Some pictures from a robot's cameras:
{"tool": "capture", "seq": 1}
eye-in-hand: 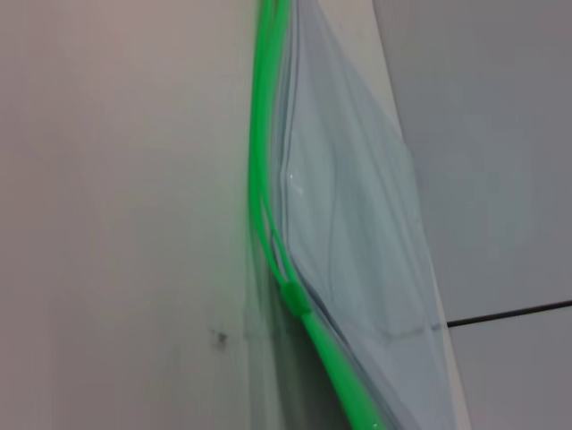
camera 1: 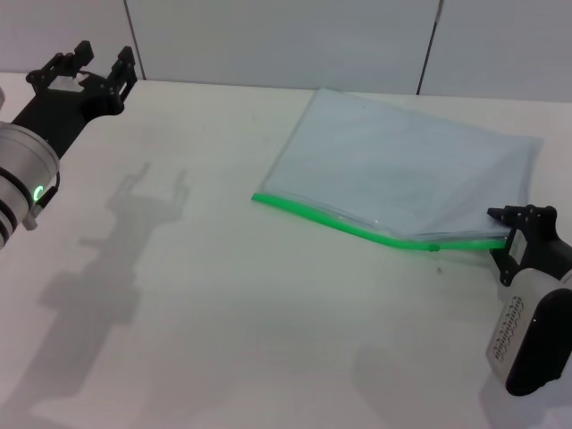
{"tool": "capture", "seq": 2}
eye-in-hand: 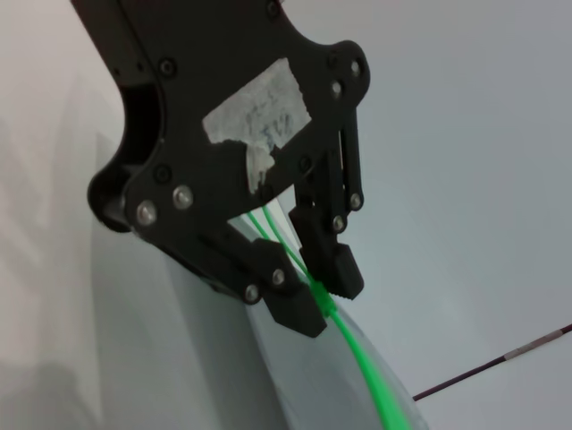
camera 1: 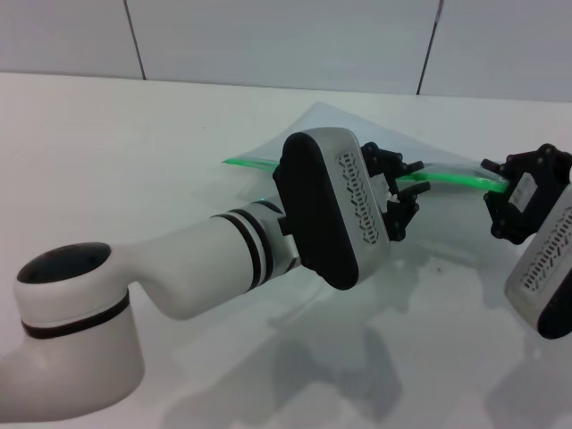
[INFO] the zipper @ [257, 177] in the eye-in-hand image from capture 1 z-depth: 8.4 inches
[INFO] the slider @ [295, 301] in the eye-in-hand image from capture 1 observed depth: 8.3 inches
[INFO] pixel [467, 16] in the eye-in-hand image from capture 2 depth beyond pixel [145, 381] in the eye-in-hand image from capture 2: 7.2 inches
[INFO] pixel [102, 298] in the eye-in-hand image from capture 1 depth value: 5.3 inches
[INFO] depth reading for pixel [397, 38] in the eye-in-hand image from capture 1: 19.9 inches
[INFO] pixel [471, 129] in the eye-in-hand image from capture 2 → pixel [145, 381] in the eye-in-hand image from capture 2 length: 12.9 inches
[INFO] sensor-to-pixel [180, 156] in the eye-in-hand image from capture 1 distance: 6.9 inches
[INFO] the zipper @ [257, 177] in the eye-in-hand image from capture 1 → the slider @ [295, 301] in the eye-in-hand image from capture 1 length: 2.0 inches
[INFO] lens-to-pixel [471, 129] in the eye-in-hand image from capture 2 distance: 18.1 inches
